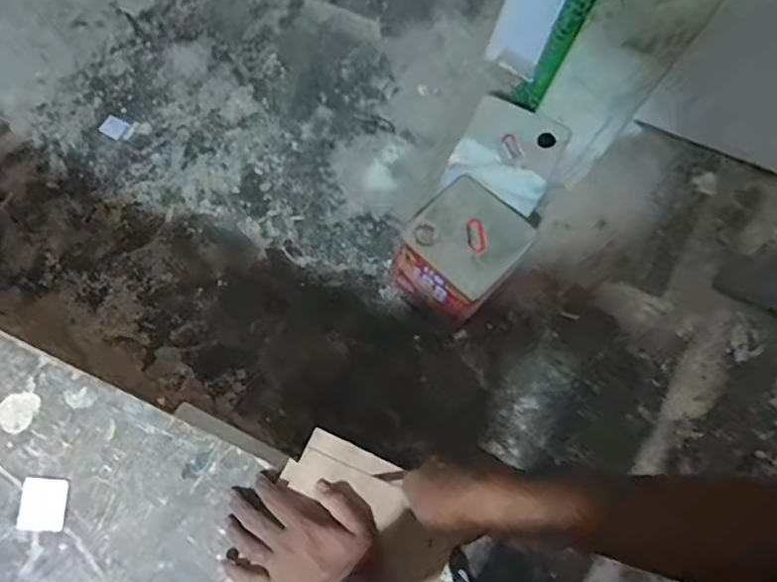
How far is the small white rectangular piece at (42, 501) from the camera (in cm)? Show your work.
Edge pixels: (42, 477), (42, 532)
Physical size ≈ 5.8 cm
Apparent size = 532 − 477 = 55 px
Focal length ≈ 590 px
Depth = focal length × physical size / apparent size = 590 × 5.8 / 55 = 62.2 cm
